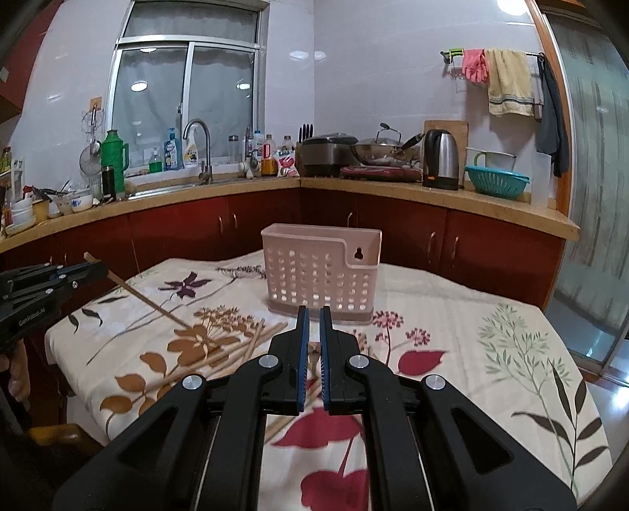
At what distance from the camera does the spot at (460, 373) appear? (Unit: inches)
10.4
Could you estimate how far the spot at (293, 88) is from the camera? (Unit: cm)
154.1
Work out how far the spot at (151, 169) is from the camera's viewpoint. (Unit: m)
1.133
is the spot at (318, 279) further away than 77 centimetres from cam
no
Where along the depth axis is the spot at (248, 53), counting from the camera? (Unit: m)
1.370
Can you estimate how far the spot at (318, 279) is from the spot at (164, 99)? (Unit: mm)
1654
